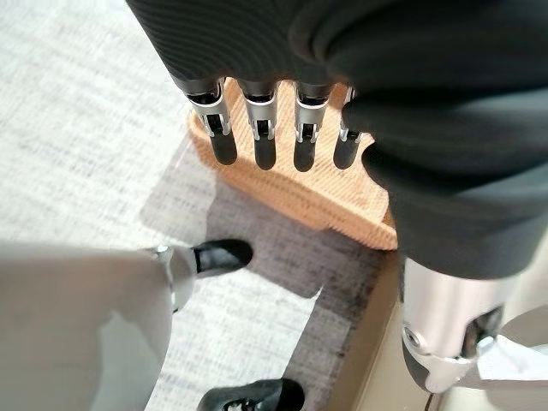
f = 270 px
Report the depth value at the point at <80, 232>. Use mm. Format: JSON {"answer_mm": 503}
Figure out whether the point at <93, 269> or the point at <242, 262> is nearer the camera. Format: JSON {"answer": "point at <93, 269>"}
Please report the distance between the lens and the point at <197, 60>. Use mm. Format: JSON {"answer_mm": 82}
